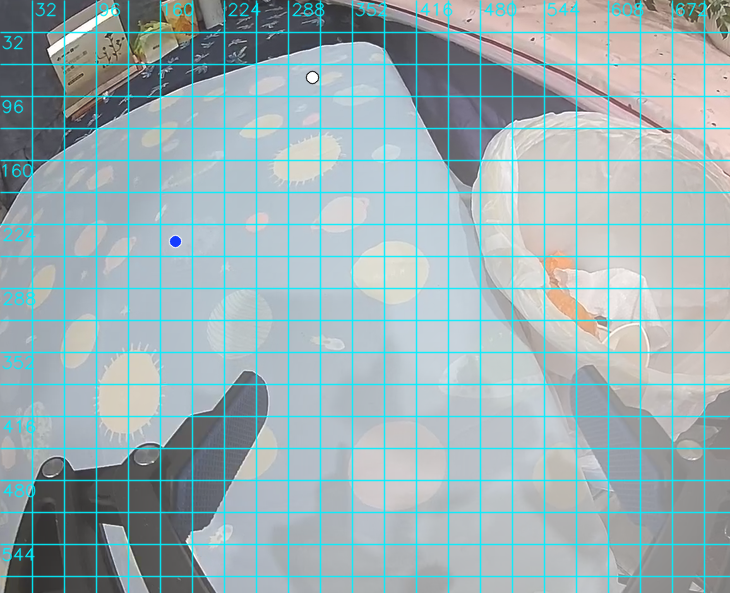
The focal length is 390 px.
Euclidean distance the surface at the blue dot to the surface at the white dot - 26.8cm
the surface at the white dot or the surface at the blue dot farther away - The surface at the white dot
